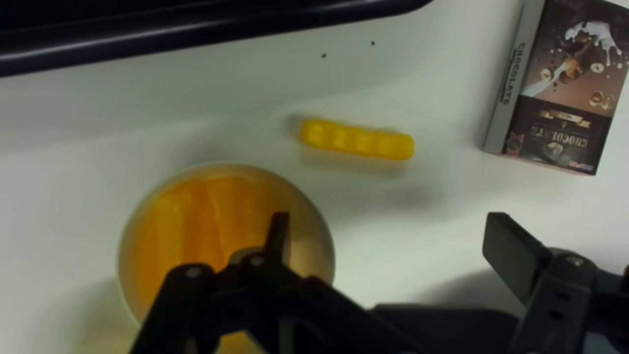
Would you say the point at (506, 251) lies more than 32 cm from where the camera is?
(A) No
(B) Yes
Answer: A
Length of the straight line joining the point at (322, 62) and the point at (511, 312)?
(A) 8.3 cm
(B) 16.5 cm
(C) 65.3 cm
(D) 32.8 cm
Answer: B
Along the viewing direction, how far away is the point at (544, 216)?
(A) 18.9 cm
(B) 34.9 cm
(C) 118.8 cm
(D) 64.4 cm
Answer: A
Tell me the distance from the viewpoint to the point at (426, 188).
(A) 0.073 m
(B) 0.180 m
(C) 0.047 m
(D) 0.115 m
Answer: B
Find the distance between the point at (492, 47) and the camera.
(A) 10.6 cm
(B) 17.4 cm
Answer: B
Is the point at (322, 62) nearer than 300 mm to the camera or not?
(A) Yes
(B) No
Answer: A
